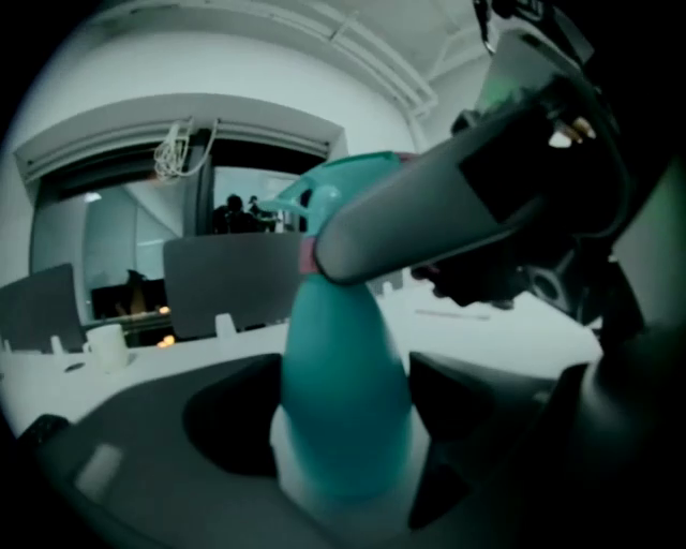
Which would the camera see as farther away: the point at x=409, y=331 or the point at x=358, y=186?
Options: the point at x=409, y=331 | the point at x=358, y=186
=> the point at x=409, y=331
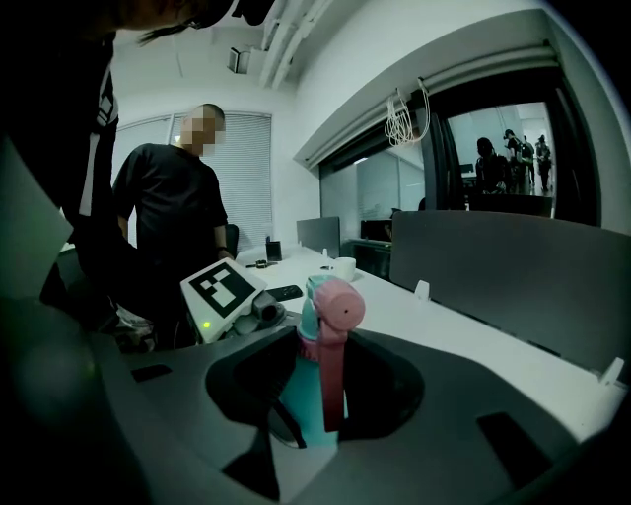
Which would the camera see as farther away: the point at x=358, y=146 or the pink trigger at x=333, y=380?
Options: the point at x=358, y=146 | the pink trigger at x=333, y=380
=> the point at x=358, y=146
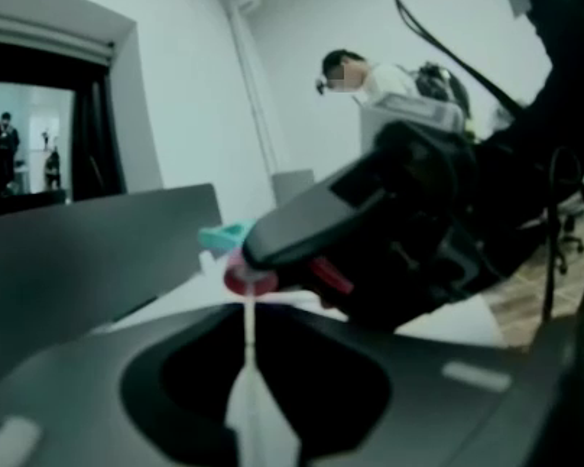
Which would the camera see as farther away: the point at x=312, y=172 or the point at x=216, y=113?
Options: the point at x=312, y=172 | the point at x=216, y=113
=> the point at x=312, y=172
